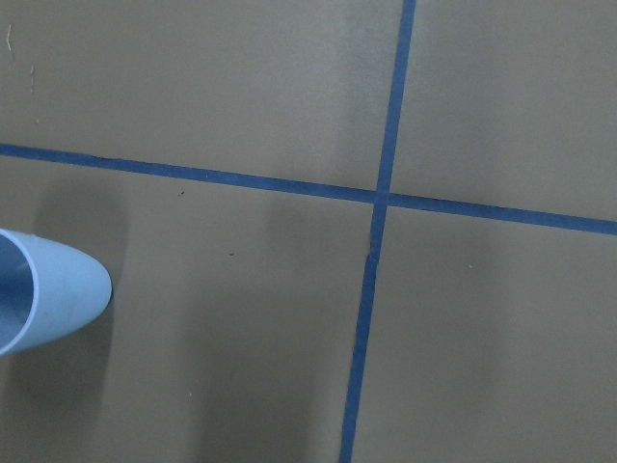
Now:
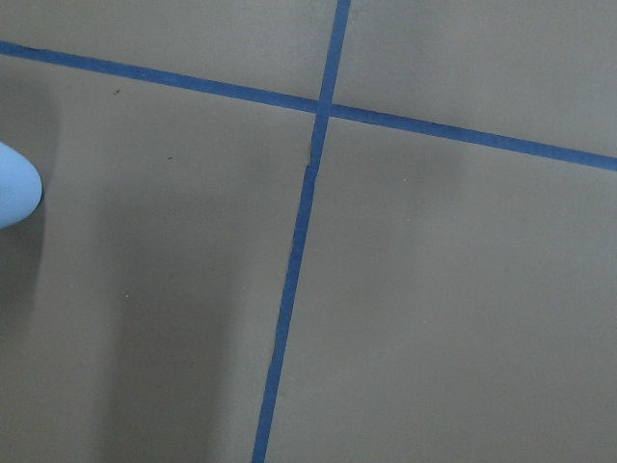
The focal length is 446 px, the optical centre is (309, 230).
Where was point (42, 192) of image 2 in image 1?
[112, 292]
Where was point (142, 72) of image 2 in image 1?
[205, 174]
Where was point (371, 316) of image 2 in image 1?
[445, 415]
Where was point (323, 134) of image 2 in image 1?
[382, 224]
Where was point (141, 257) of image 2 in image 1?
[204, 354]
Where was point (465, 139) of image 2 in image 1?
[531, 222]
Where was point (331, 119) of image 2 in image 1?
[389, 208]
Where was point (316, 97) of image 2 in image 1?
[373, 188]
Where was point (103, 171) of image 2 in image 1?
[169, 269]
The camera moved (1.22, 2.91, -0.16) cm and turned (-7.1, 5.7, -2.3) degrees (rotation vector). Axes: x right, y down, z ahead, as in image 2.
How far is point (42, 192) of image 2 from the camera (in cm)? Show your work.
Match in image 1: (112, 292)
Lens distortion: small
With the camera's turn undone = (112, 292) rotated by (7.1, -5.7, 2.3) degrees = (57, 229)
Parallax in y = 229 − 192 = 37 px
Pixels from centre = 229 − 230 = -1 px
Depth = (focal length × move down − pixels from centre × move ahead) ÷ parallax = (446 × 2.91 − (-1) × (-0.16)) ÷ 37 = (1297.86 − 0.16) ÷ 37 = 1297.7 ÷ 37 = 35.1 cm
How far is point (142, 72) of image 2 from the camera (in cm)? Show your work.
Match in image 1: (205, 174)
Lens distortion: small
With the camera's turn undone = (205, 174) rotated by (7.1, -5.7, 2.3) degrees = (157, 109)
Parallax in y = 109 − 72 = 37 px
Pixels from centre = 109 − 230 = -121 px
Depth = (focal length × move down − pixels from centre × move ahead) ÷ parallax = (446 × 2.91 − (-121) × (-0.16)) ÷ 37 = (1297.86 − 19.36) ÷ 37 = 1278.5 ÷ 37 = 34.6 cm
